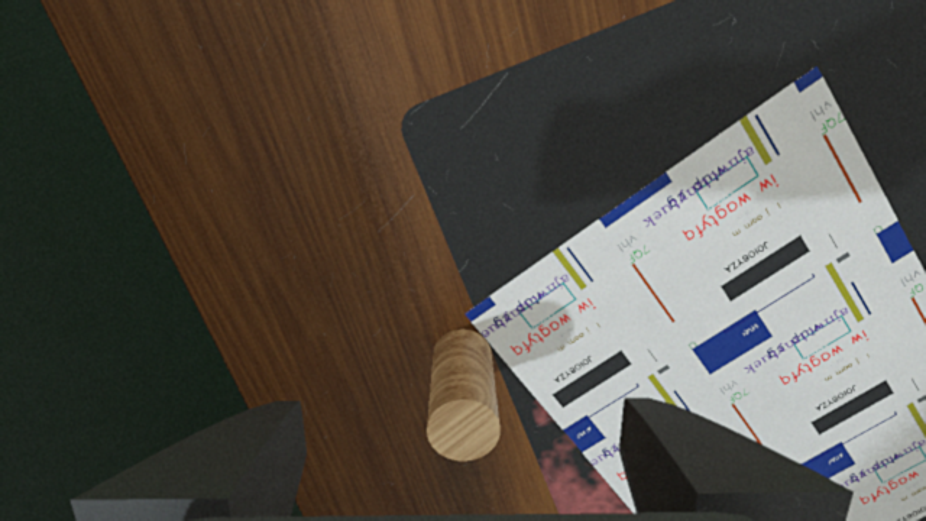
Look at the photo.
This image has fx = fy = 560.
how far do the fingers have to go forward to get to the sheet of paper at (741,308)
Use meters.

0.141 meters

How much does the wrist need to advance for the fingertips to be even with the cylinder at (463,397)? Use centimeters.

7.5 centimeters

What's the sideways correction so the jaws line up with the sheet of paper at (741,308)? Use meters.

Right by 0.154 meters

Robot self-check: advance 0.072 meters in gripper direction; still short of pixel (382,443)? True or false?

True

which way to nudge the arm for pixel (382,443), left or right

Left

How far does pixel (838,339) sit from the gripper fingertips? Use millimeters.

259 millimeters

